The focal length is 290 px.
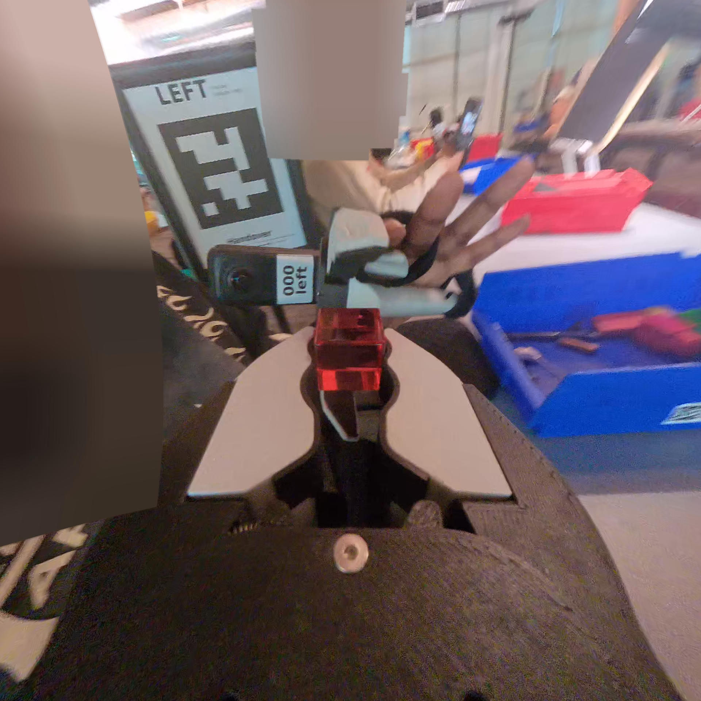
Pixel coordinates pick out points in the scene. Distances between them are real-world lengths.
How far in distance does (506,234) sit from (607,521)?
251 mm

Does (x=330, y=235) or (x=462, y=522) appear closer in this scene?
(x=462, y=522)

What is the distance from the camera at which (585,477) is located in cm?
27.0

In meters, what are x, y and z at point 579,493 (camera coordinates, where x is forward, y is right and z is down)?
(0.260, 0.202, 0.127)

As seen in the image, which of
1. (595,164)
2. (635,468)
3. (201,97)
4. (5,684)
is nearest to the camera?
(5,684)

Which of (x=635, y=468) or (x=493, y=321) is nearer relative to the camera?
(x=635, y=468)

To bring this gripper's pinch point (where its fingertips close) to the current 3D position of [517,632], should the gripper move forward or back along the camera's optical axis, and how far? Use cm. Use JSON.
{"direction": "back", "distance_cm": 10.3}

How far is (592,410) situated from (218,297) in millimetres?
341

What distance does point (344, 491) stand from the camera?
30.6 centimetres

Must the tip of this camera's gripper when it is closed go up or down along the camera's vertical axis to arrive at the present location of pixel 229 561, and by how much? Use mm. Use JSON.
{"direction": "down", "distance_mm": 43}

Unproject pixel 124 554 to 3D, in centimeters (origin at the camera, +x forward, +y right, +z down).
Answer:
(5.3, -4.1, 3.7)

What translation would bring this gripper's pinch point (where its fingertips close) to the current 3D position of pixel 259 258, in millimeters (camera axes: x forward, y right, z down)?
(73, -67, -60)

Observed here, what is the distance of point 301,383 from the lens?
0.09 m

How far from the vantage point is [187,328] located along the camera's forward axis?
29.8 centimetres

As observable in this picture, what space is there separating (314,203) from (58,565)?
3.292 feet

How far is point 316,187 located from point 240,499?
3.390 ft

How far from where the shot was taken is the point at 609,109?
85.0cm

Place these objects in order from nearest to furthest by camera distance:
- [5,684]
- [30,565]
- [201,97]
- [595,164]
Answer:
[5,684] → [30,565] → [201,97] → [595,164]

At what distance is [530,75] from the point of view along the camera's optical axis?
4.39m

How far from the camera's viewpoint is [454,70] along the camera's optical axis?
4800mm

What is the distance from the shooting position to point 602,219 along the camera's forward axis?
0.73 m

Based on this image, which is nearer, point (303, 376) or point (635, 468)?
point (303, 376)

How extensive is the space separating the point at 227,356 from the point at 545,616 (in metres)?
0.32

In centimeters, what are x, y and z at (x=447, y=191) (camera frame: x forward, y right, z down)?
(19.3, 6.4, -10.5)

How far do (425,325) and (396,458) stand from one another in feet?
1.37

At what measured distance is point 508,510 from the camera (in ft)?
0.20

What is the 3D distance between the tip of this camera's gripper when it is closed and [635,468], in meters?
0.31
